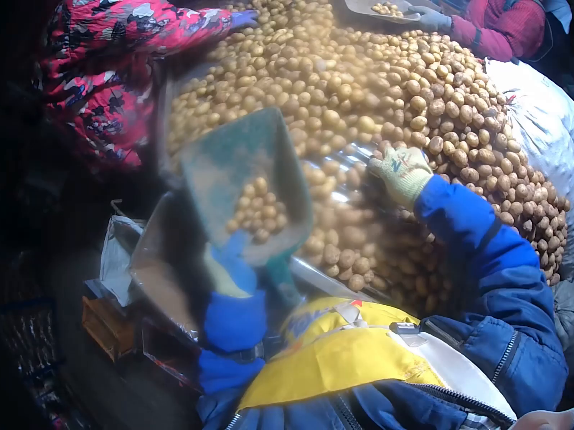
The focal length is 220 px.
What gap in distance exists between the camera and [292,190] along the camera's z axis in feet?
1.210

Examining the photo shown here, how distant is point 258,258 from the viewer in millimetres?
373

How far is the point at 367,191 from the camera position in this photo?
433mm

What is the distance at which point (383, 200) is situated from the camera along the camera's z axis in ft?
1.407

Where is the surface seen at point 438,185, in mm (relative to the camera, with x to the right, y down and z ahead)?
(228, -45, 276)

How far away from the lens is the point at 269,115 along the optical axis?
33.8 cm

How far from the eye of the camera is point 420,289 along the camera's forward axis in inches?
14.98

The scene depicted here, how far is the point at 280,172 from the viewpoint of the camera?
14.75 inches

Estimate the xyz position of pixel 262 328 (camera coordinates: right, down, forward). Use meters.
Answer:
(-0.044, 0.183, 0.324)

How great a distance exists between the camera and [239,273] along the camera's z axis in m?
0.323

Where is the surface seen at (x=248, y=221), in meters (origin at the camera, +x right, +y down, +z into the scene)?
(-0.071, 0.011, 0.397)

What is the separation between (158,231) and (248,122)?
0.358m

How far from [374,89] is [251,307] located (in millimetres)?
476

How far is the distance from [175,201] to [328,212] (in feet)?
1.146

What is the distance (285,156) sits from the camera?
1.178 ft

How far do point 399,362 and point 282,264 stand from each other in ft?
0.796

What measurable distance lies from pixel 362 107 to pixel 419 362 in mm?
464
